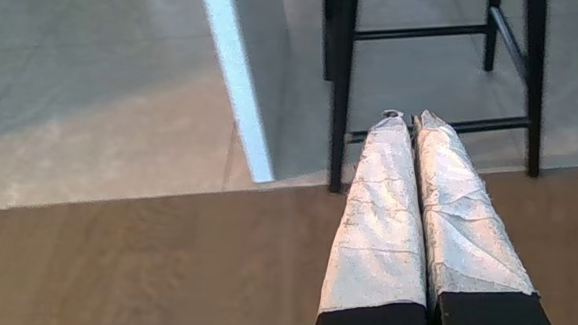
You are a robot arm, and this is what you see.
How far does the camera sit from the spot at pixel (340, 144) in centimeters? Digits only.
92.5
From the camera's viewpoint, is the spot at pixel (135, 201) closer in than the spot at pixel (107, 85)? Yes or no?
yes
Which one is deeper in the image, the spot at pixel (515, 199) or the spot at pixel (384, 48)?
spot at pixel (384, 48)
Find the depth of the spot at pixel (25, 166). Answer in centimeters. Digits only.
118.3
Range to the spot at pixel (359, 98) in centimeters? Digits only.
120.7
